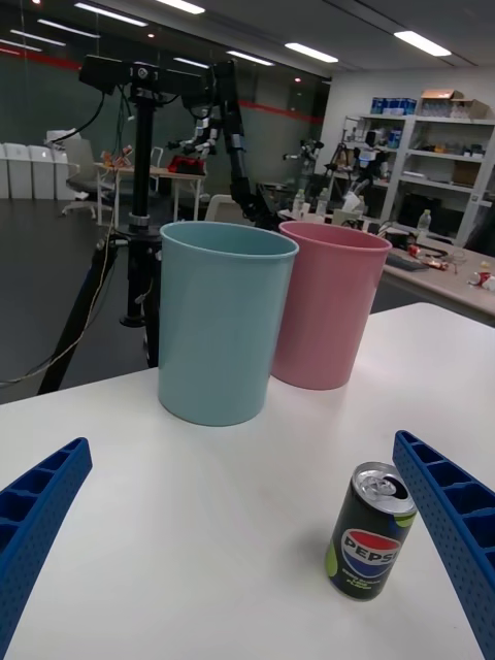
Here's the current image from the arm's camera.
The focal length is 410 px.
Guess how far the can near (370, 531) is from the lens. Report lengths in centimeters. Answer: About 29.8 centimeters.
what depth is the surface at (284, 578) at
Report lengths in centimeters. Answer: It's 33.4 centimeters away.
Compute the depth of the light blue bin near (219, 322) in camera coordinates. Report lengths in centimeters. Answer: 44.0 centimeters from the camera.
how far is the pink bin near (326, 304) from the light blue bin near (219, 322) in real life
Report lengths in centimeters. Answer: I get 18.1 centimeters.
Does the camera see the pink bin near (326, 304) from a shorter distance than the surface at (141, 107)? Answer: yep
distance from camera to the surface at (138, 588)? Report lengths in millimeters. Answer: The depth is 310 millimeters.
